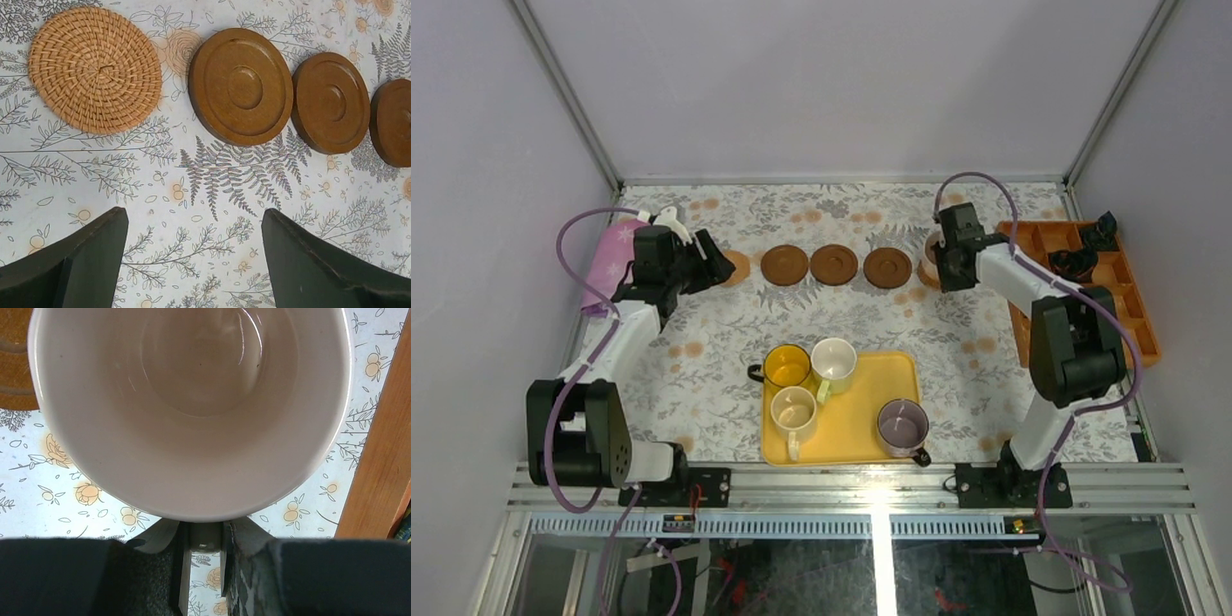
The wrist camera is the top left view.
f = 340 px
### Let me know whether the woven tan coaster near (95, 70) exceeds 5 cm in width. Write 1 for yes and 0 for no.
1

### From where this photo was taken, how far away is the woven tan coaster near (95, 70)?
10.2 in.

